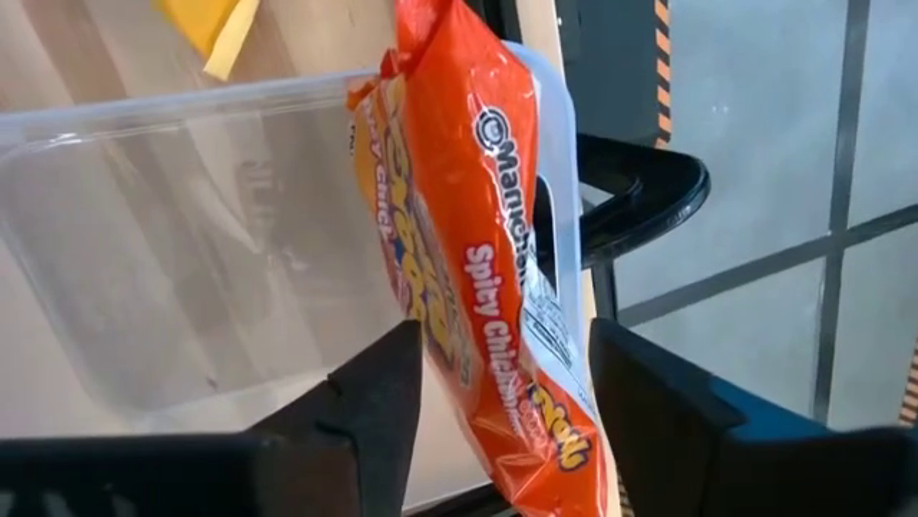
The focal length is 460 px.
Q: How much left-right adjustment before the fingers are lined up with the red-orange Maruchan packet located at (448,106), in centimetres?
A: From here, 1.5 cm left.
